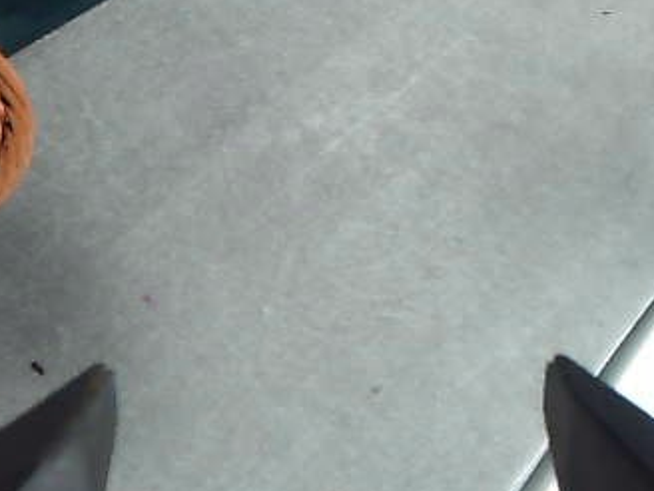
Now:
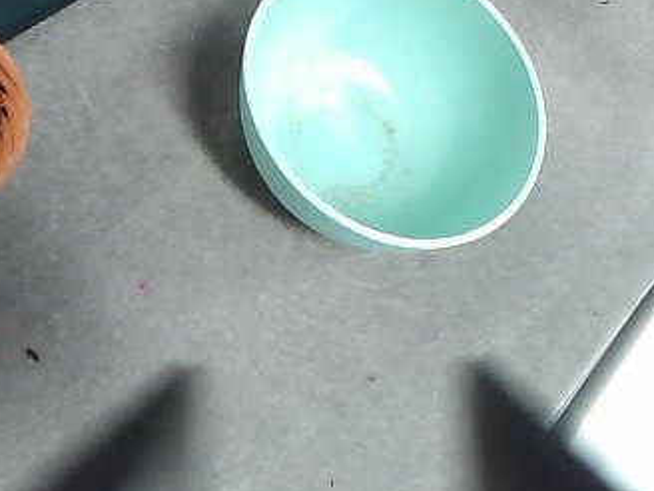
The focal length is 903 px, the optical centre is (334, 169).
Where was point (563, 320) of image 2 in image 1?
[566, 331]
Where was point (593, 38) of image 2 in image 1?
[594, 49]
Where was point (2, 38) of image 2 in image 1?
[7, 53]
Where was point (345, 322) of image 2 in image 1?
[349, 334]
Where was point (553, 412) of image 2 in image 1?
hidden
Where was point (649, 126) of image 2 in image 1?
[651, 137]
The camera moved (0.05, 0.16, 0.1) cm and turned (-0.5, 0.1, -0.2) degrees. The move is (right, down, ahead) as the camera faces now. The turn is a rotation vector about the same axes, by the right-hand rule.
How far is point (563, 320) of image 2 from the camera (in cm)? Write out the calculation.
Match in image 1: (566, 331)
Lens distortion: small
Without the rotation = (566, 331) rotated by (0.5, -0.1, 0.2) degrees = (563, 324)
Disparity in y = 324 - 320 = 4 px, too small to triangulate
Depth by eye ≈ 38.2 cm
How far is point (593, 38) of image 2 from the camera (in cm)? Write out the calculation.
Match in image 1: (594, 49)
Lens distortion: small
Without the rotation = (594, 49) rotated by (0.5, -0.1, 0.2) degrees = (593, 42)
Disparity in y = 42 - 38 = 4 px, too small to triangulate
Depth by eye ≈ 45.1 cm
